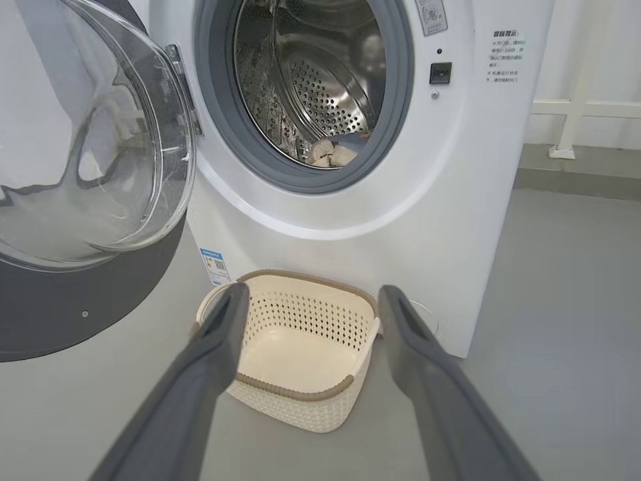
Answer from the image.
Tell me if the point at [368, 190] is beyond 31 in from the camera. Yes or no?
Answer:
No
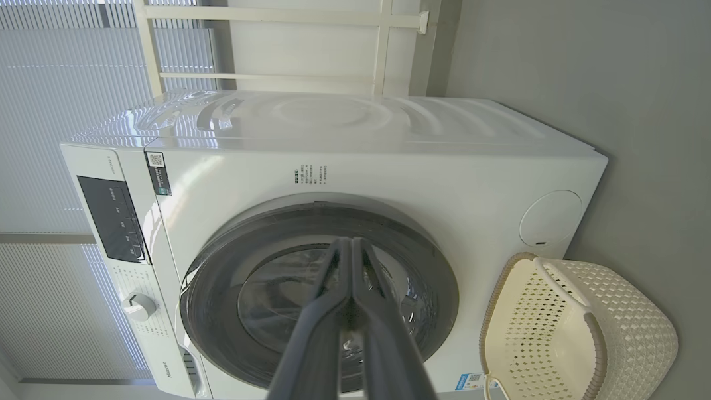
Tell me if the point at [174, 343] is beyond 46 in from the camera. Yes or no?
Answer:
No
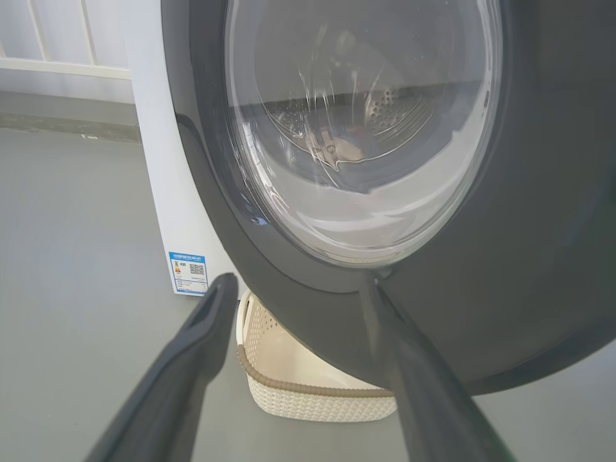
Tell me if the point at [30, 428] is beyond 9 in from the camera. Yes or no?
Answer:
Yes
